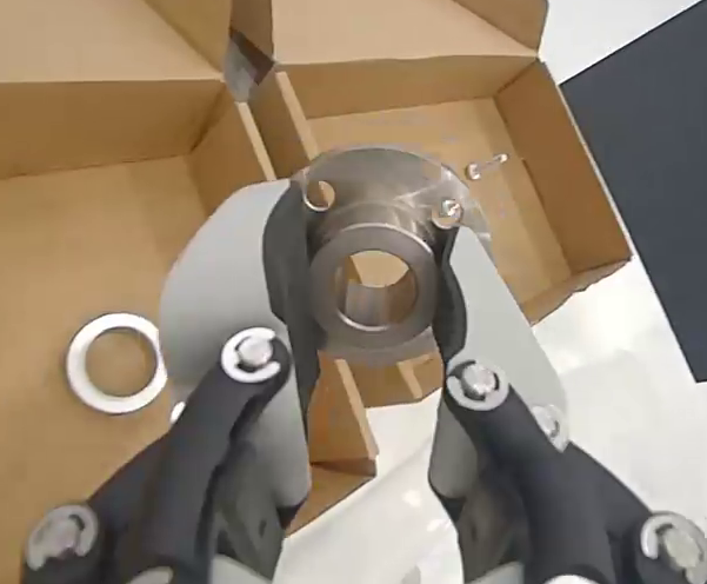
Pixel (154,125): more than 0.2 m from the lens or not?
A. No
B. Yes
B
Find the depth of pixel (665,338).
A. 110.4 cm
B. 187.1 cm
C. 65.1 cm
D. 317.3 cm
C
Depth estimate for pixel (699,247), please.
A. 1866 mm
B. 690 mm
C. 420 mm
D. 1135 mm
D
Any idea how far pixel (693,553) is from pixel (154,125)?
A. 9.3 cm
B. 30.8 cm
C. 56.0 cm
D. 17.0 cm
B
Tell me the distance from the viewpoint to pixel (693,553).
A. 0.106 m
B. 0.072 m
B
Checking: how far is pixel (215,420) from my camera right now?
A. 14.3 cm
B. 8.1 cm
B
